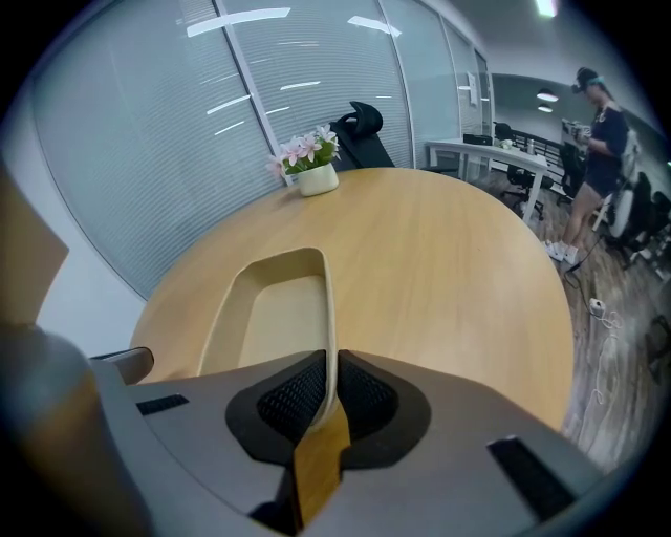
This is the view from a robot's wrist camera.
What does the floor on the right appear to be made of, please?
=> Wood or wood-look planks
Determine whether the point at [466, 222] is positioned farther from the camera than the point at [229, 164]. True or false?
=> false
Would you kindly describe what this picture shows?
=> A gripper is at the edge of a beige tray on a round wooden-looking table, with a pot of pink flowers behind it and a person standing in an office area to the right.
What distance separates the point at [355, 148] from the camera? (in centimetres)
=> about 59.9 cm
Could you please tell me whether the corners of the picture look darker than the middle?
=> Yes, the corners are dark.
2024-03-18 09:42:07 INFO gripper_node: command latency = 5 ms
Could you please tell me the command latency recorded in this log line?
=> The recorded command latency is 5 ms.
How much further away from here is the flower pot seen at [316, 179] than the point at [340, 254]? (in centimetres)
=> about 19.7 cm
